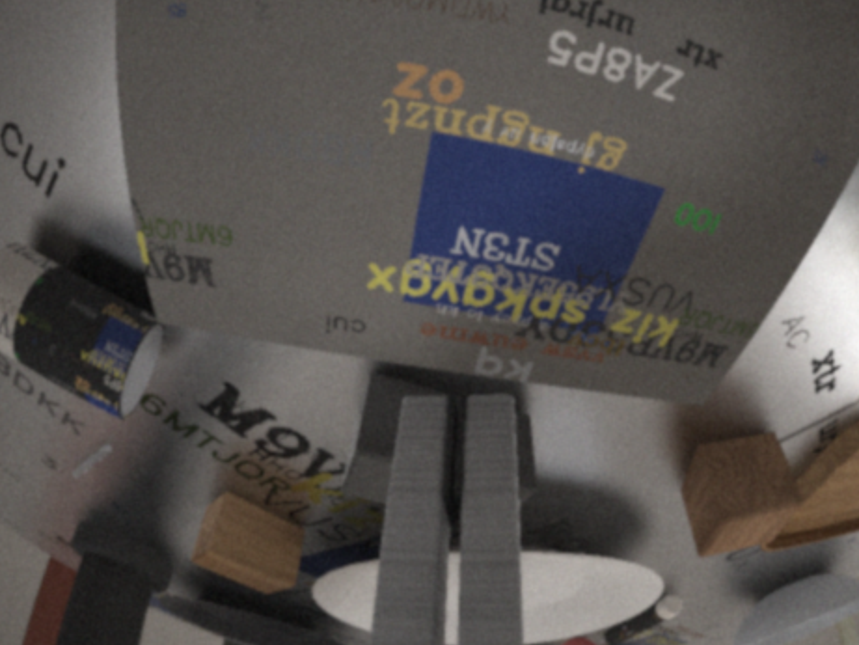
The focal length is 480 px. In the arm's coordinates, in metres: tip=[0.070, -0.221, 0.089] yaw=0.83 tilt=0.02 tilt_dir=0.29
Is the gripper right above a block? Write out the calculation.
Block: at (248, 545)
Where the gripper would land: (463, 336)
Offset right in the image: about -0.108 m
Offset up in the image: about -0.104 m
Image right, in the arm's axes = (cos(yaw), sin(yaw)) = (cos(0.83), sin(0.83)) = (0.675, 0.738)
Image up, in the arm's axes = (-sin(yaw), cos(yaw)) = (-0.738, 0.675)
Move = offset right * image right + offset up * image up = -0.108 * (0.675, 0.738) + (-0.104) * (-0.738, 0.675) = (0.004, -0.150) m
Target = tip + move = (0.070, -0.221) + (0.004, -0.150) = (0.074, -0.371) m
Distance to move = sqrt(0.004^2 + (-0.150)^2) = 0.150 m
Lined up (within 0.02 m)? 0.150 >= 0.02, so no
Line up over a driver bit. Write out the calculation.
Driver bit: at (92, 459)
Where the gripper would land: (463, 336)
Offset right in the image: about -0.198 m
Offset up in the image: about -0.070 m
Image right, in the arm's axes = (cos(yaw), sin(yaw)) = (cos(0.83), sin(0.83)) = (0.675, 0.738)
Image up, in the arm's axes = (-sin(yaw), cos(yaw)) = (-0.738, 0.675)
Move = offset right * image right + offset up * image up = -0.198 * (0.675, 0.738) + (-0.070) * (-0.738, 0.675) = (-0.082, -0.193) m
Target = tip + move = (0.070, -0.221) + (-0.082, -0.193) = (-0.012, -0.414) m
Distance to move = sqrt((-0.082)^2 + (-0.193)^2) = 0.210 m
Lined up to begin with (within 0.02 m)? 0.210 >= 0.02, so no
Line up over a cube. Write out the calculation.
Cube: at (738, 493)
Where the gripper would land: (463, 336)
Offset right in the image: about 0.097 m
Offset up in the image: about -0.058 m
Image right, in the arm's axes = (cos(yaw), sin(yaw)) = (cos(0.83), sin(0.83)) = (0.675, 0.738)
Image up, in the arm's axes = (-sin(yaw), cos(yaw)) = (-0.738, 0.675)
Move = offset right * image right + offset up * image up = 0.097 * (0.675, 0.738) + (-0.058) * (-0.738, 0.675) = (0.108, 0.032) m
Target = tip + move = (0.070, -0.221) + (0.108, 0.032) = (0.178, -0.189) m
Distance to move = sqrt(0.108^2 + 0.032^2) = 0.113 m
Lined up to begin with (within 0.02 m)? 0.113 >= 0.02, so no
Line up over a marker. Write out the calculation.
Marker: at (643, 621)
Where the gripper would land: (463, 336)
Offset right in the image: about 0.123 m
Offset up in the image: about -0.308 m
Image right, in the arm's axes = (cos(yaw), sin(yaw)) = (cos(0.83), sin(0.83)) = (0.675, 0.738)
Image up, in the arm's axes = (-sin(yaw), cos(yaw)) = (-0.738, 0.675)
Move = offset right * image right + offset up * image up = 0.123 * (0.675, 0.738) + (-0.308) * (-0.738, 0.675) = (0.310, -0.117) m
Target = tip + move = (0.070, -0.221) + (0.310, -0.117) = (0.380, -0.338) m
Distance to move = sqrt(0.310^2 + (-0.117)^2) = 0.331 m
Lined up to begin with (within 0.02 m)? 0.331 >= 0.02, so no
